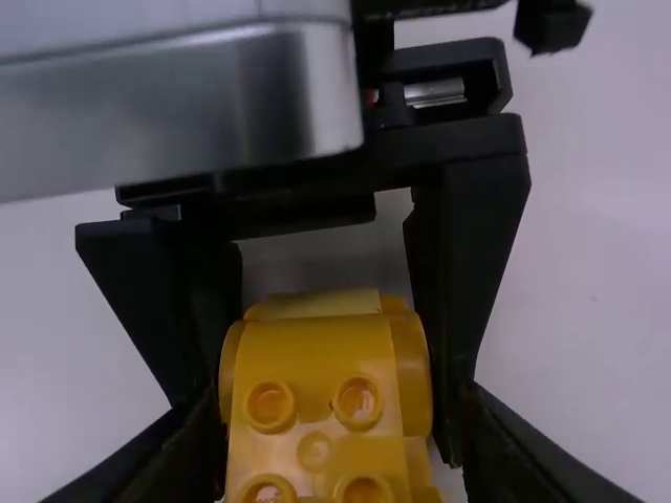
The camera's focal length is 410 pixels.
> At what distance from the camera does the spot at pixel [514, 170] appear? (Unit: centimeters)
Estimated at 8.6 centimeters.
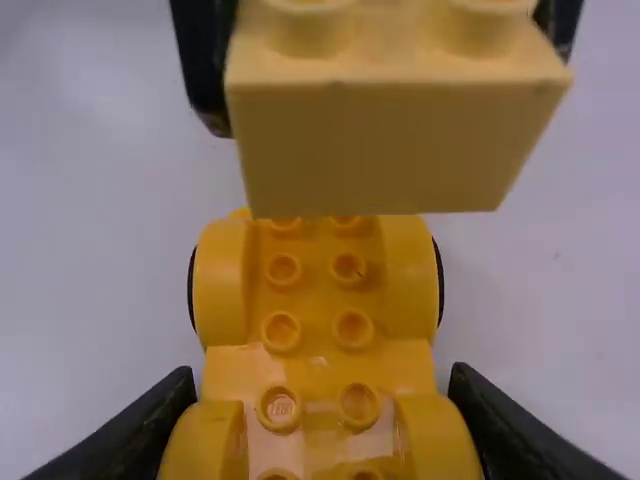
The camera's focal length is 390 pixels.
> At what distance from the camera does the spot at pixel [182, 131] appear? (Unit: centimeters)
Estimated at 16.4 centimeters.
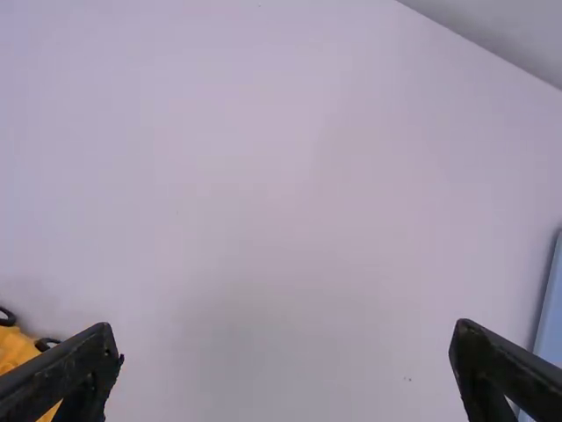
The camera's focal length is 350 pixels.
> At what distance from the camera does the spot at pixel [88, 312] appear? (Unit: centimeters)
Estimated at 24.4 centimeters.
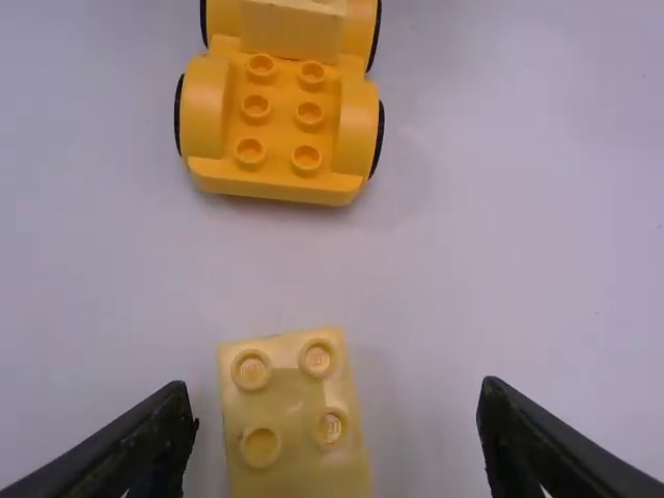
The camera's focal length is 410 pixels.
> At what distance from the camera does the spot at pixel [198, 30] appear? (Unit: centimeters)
Estimated at 15.9 centimeters.
